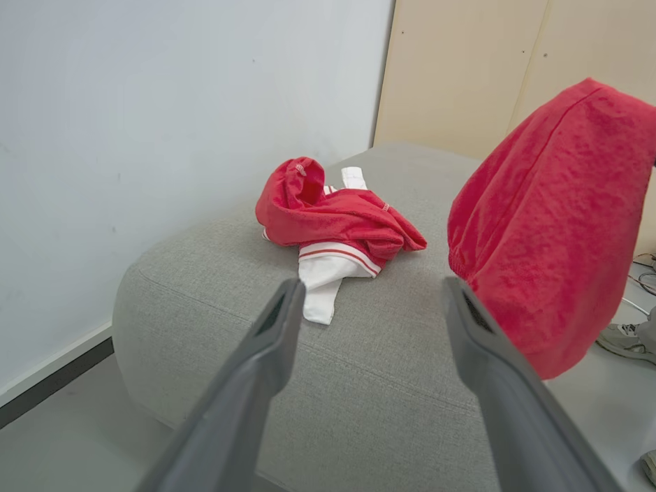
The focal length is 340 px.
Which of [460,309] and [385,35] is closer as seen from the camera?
[460,309]

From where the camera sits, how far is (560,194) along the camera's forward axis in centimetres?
19.8

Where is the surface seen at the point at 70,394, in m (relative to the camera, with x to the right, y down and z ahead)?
(-0.468, 0.271, 0.638)

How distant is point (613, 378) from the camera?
74.4cm

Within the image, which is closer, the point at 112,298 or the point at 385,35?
the point at 112,298

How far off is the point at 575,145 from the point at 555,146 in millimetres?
12

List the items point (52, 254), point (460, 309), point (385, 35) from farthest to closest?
point (385, 35) > point (52, 254) > point (460, 309)

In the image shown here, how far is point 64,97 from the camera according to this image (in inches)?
20.96

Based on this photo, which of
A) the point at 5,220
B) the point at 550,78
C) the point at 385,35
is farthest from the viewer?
the point at 385,35

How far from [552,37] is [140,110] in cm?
137.5

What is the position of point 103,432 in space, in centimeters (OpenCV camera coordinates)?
(-37.6, 31.3, 58.0)

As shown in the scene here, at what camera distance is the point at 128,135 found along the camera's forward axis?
0.635m

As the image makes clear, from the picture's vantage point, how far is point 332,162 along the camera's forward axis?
1.360 metres

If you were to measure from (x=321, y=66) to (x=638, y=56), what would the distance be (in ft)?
3.698

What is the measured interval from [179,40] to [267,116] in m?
0.303

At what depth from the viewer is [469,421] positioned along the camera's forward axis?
304 mm

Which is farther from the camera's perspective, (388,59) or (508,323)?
(388,59)

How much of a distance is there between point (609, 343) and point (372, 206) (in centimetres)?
86.8

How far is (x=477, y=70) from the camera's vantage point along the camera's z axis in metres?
1.315

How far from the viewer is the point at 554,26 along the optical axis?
1153 mm

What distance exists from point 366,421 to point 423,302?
0.146 metres

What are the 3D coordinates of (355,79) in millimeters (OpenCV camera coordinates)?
(107, -634, 1310)

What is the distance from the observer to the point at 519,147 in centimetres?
22.4
